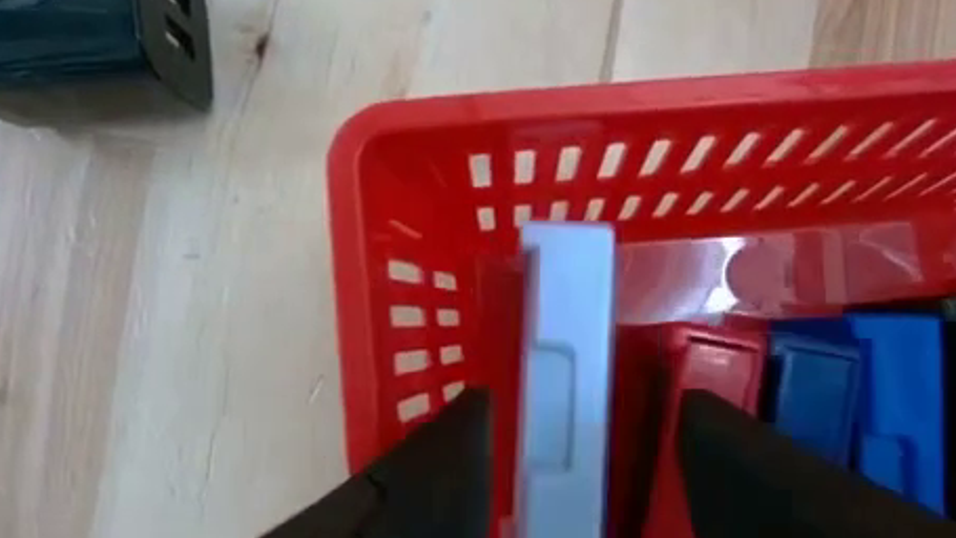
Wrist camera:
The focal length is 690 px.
> How do I reposition the tool tip sideways and up or down so it's aimed at the black wall charger?
Left: 9.0 cm, then up: 5.9 cm
> how much further forward from the jaw tips to the black wall charger
2.7 cm
